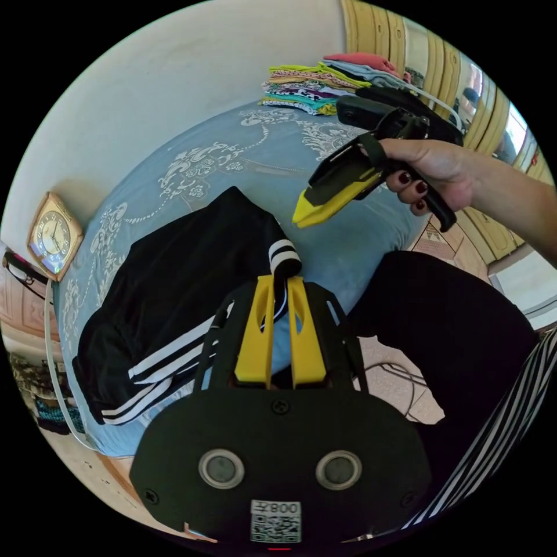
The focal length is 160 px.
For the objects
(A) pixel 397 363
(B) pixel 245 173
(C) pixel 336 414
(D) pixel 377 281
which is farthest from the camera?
(A) pixel 397 363

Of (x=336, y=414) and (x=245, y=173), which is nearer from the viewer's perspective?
(x=336, y=414)

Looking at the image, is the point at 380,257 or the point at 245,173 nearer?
the point at 380,257

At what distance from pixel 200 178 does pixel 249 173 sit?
0.18m

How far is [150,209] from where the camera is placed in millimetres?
438

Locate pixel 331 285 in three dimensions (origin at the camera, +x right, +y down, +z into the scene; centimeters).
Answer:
(9.5, 0.1, 30.5)

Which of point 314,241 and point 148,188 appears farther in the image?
point 148,188

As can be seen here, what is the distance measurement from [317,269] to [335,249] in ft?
0.19

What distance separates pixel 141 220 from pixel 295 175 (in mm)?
551

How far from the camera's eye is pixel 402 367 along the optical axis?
0.91 meters

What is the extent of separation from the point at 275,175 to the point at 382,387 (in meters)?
1.37

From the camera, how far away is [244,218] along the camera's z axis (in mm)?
334

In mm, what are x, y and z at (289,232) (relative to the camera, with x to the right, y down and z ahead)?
(17, -111, 341)

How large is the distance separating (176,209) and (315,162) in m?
0.46

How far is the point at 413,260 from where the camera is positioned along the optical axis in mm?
267

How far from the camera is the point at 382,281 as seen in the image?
30.8 centimetres

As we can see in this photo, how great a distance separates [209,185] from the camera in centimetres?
43.0

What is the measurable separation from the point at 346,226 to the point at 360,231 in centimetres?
3.3

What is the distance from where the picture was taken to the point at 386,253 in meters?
0.32

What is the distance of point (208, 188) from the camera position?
426 mm

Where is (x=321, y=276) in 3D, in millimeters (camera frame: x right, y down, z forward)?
(76, -15, 307)

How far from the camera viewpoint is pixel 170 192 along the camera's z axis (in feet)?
1.48

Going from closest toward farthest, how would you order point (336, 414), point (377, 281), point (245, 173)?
point (336, 414) → point (377, 281) → point (245, 173)
